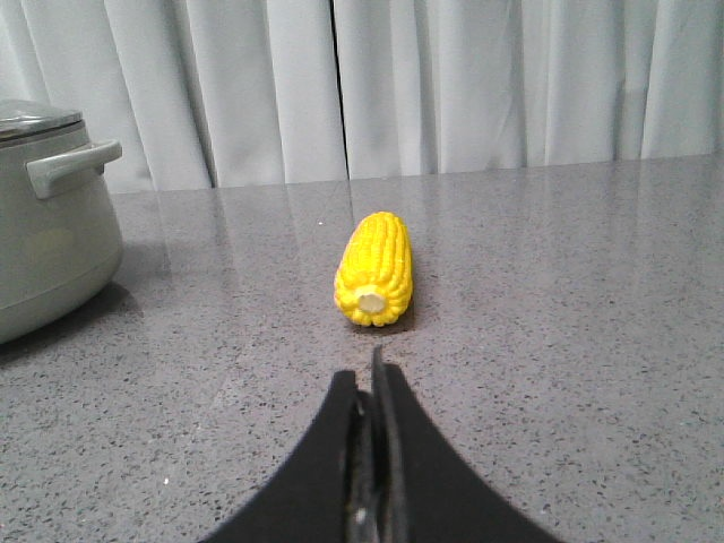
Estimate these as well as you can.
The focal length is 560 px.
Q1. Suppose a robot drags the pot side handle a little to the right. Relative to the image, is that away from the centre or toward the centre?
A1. toward the centre

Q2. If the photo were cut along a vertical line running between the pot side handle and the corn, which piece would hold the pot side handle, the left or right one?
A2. left

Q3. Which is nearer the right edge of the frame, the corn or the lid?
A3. the corn

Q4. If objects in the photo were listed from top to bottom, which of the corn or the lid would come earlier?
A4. the lid

